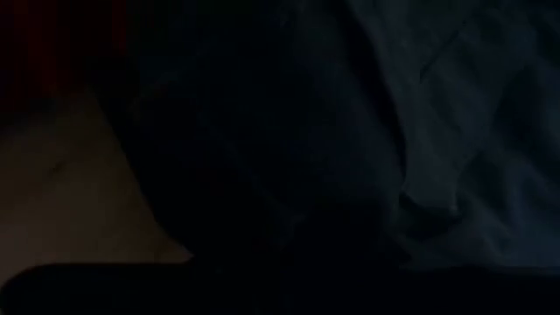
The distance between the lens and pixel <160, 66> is 157 mm.
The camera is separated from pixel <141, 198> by 152 mm.
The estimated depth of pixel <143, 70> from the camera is 157 mm.
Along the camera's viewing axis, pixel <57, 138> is 141 mm out.
